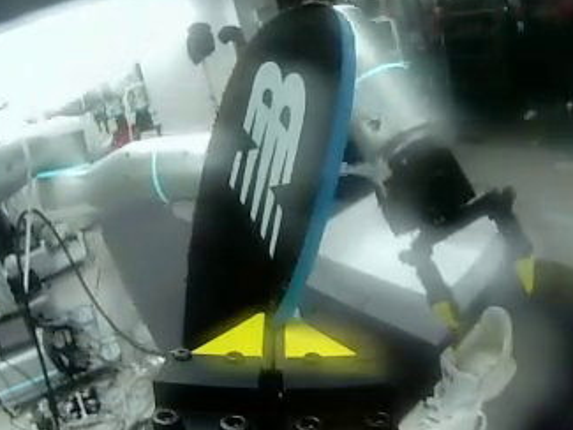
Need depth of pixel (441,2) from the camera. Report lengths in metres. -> 2.97
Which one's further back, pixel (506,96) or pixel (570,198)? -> pixel (506,96)
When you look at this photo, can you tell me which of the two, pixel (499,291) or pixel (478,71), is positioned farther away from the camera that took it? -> pixel (478,71)
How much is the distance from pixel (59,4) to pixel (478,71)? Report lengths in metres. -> 4.95
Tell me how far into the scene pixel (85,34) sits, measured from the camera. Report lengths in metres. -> 3.51
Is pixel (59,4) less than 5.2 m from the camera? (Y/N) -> Y.
